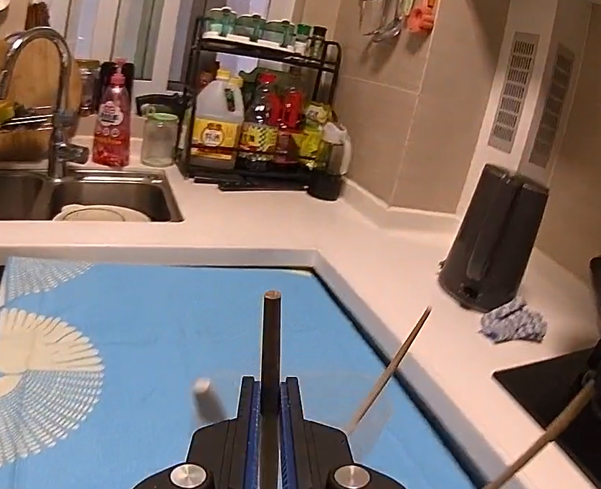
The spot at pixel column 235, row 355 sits 56.3 centimeters from the camera.
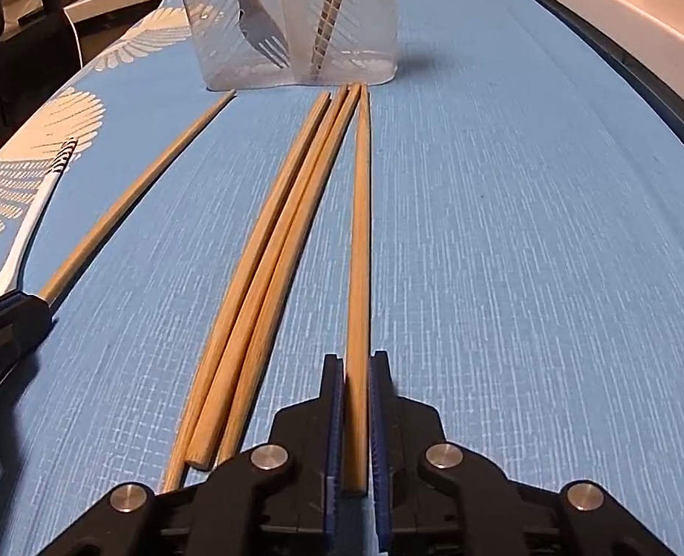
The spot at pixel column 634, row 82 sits 26.8 centimeters from the camera.
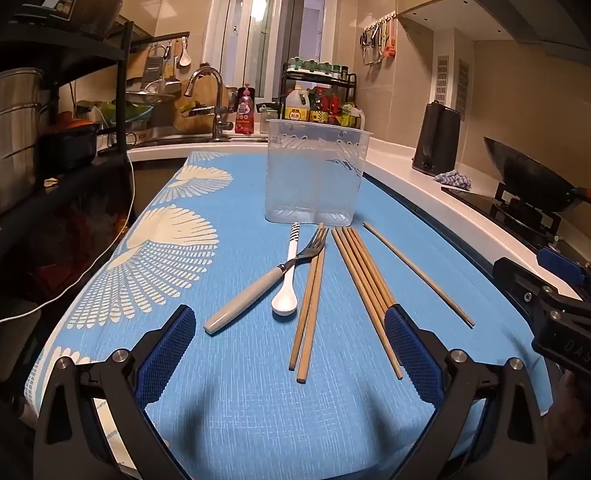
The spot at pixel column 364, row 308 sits 21.6 centimeters from the camera.
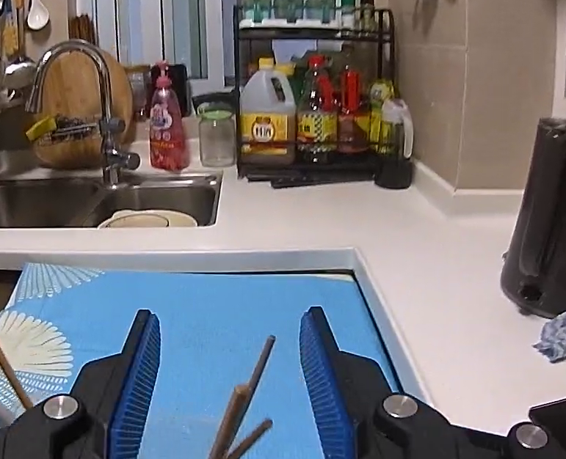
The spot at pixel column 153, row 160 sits 113.8 centimeters from the camera.
